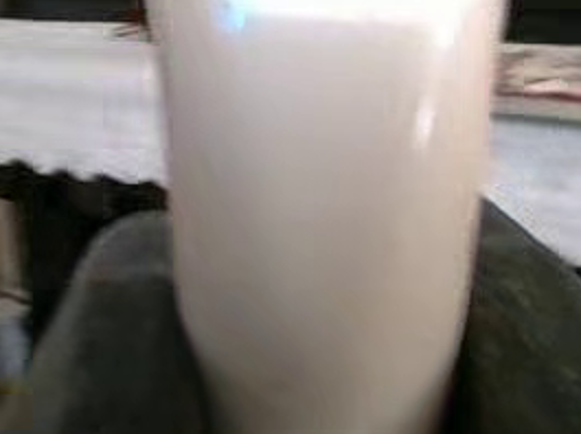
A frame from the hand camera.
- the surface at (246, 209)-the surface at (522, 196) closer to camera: the surface at (246, 209)
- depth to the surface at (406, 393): 2.5 inches
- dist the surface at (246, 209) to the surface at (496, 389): 0.8 inches
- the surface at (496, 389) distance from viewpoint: 2.4 inches
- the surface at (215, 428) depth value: 2.6 inches
